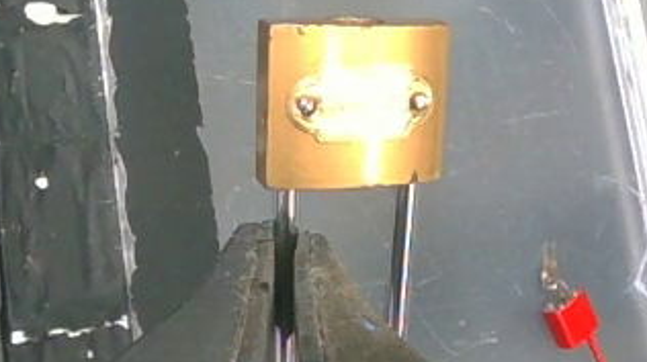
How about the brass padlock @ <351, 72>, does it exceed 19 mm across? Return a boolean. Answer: True
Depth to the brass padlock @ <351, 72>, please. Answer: 13.2 cm
